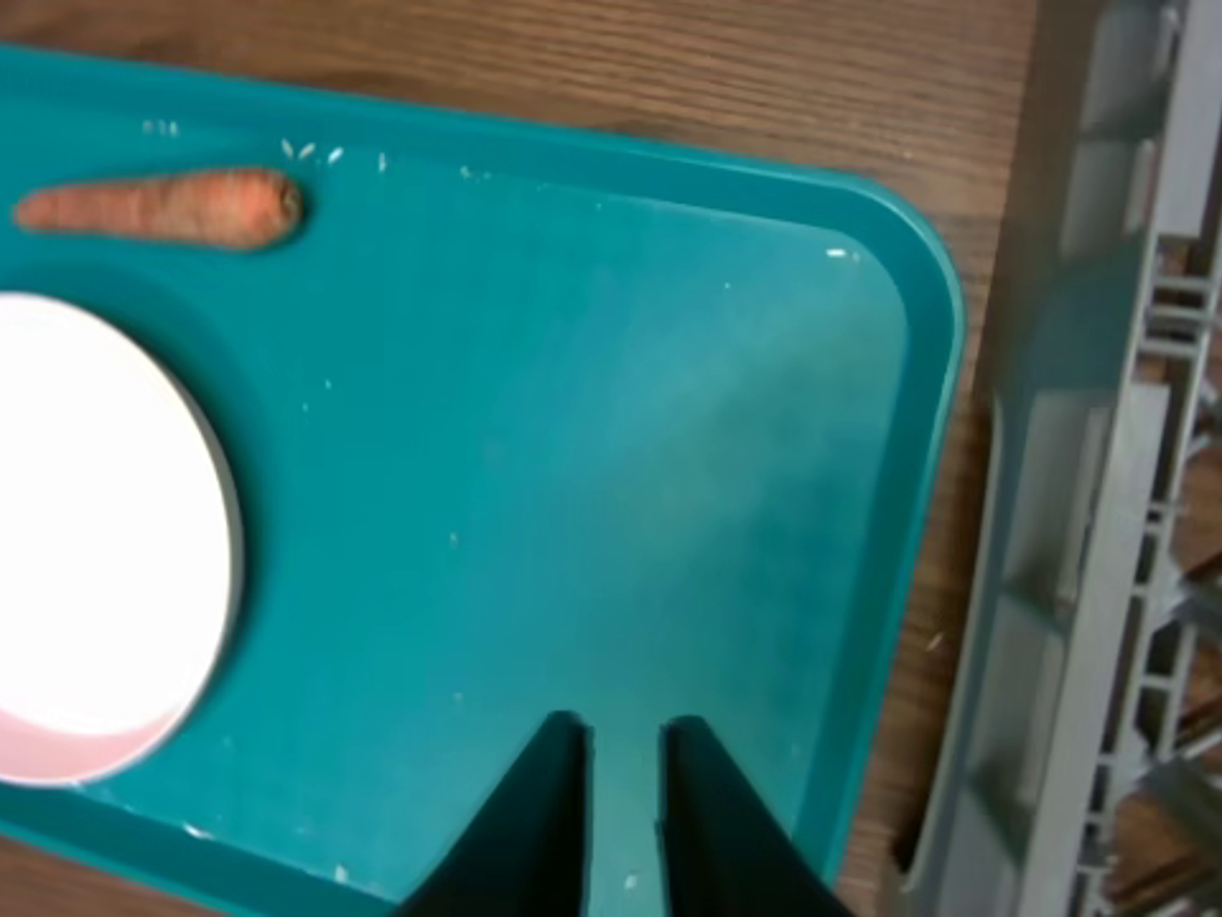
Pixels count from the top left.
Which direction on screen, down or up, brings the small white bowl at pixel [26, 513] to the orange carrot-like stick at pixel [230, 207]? up
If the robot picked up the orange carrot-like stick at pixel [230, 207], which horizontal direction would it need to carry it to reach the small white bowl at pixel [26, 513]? left
